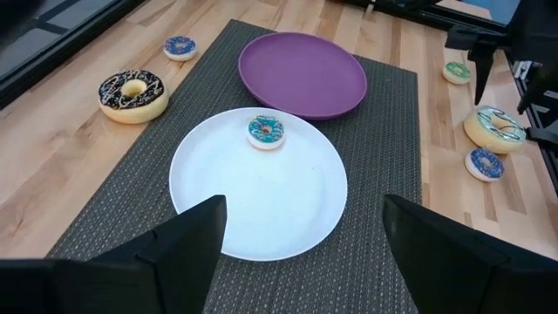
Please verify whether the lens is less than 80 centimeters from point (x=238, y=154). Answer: yep
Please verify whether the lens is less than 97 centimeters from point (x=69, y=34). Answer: yep
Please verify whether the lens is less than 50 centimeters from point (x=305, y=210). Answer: yep
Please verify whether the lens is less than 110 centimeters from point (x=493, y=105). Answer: yep
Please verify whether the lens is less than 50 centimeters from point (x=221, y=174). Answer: yep
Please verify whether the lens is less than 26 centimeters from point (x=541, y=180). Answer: nope
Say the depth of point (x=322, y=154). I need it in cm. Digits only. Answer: 35.1
